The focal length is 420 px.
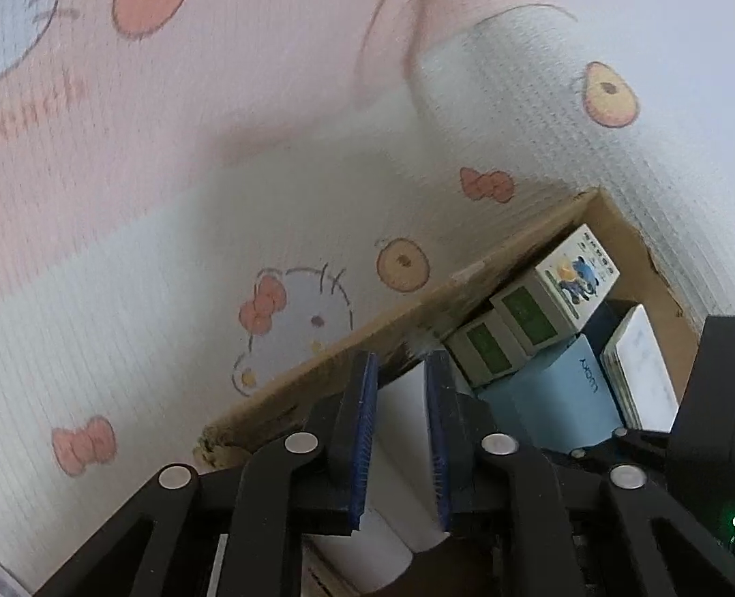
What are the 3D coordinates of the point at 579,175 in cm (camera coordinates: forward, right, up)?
(28.6, 16.5, 9.4)

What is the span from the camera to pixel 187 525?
6.3 cm

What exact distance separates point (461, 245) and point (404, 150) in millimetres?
112

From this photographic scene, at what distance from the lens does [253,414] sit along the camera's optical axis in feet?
0.424

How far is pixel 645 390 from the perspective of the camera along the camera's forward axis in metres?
0.235

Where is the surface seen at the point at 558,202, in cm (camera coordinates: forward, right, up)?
(31.5, 15.8, 7.8)

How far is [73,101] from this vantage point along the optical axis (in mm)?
242

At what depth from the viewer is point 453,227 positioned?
405 mm

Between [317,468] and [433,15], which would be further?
[433,15]

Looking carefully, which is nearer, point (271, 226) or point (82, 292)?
point (82, 292)

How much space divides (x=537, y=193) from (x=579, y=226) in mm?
64

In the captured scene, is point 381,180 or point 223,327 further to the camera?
point 381,180

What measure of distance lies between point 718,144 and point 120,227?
1.668 feet

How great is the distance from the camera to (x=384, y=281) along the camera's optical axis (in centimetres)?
38.4

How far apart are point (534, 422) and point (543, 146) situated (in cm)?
21.4

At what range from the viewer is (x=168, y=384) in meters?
0.279

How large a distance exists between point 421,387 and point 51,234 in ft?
1.009

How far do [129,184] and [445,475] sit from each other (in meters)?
0.343

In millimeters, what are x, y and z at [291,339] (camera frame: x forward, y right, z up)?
(331, -61, -33)

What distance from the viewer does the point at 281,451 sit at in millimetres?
82

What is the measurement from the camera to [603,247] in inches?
10.49
